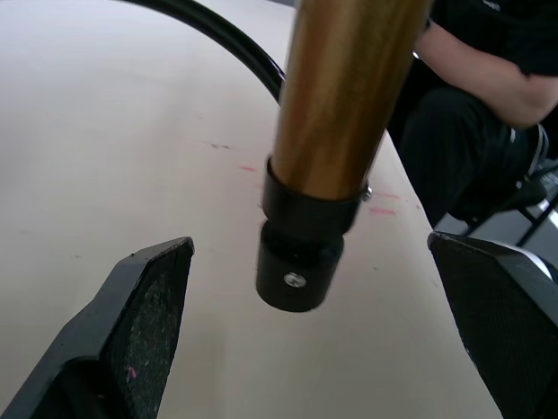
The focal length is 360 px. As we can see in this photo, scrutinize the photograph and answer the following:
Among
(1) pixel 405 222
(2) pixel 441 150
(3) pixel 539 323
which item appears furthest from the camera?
(2) pixel 441 150

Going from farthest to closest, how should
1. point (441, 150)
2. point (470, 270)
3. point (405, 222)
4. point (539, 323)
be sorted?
point (441, 150)
point (405, 222)
point (470, 270)
point (539, 323)

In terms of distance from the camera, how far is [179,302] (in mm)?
90

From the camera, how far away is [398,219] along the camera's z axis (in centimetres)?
24.2

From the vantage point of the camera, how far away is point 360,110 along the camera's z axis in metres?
0.07

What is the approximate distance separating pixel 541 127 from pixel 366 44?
3.227 ft

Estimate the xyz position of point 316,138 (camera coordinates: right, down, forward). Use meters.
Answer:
(0.008, -0.015, 0.074)

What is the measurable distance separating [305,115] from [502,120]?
880mm

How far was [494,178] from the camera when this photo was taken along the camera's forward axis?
2.719 feet

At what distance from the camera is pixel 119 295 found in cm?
6.6

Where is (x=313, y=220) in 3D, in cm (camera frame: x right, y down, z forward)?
(0.8, 0.3, 8.4)

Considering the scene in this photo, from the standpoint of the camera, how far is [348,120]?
0.235 ft

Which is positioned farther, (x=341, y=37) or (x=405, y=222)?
(x=405, y=222)

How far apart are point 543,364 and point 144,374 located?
72 mm

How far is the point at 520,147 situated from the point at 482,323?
0.91m

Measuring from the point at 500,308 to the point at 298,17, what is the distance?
71mm

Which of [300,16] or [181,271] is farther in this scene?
[181,271]

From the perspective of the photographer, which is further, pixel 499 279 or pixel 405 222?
pixel 405 222

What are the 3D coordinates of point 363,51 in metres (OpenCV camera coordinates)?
(0.015, -0.029, 0.065)

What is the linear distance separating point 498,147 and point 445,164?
0.514 ft

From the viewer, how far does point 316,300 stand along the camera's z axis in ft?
0.32

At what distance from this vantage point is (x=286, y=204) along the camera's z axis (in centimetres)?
8.3

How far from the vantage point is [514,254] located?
0.247 feet
